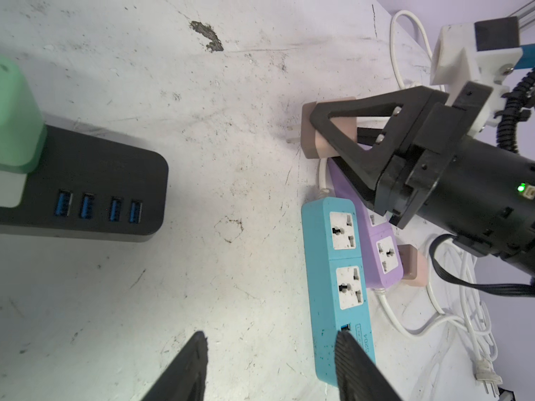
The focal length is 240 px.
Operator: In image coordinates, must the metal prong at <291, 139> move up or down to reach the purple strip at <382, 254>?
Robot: down
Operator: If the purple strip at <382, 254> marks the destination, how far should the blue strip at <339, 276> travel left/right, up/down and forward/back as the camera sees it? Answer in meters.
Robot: right 0.061, then up 0.011, then forward 0.047
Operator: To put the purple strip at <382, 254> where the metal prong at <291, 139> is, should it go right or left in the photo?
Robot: left
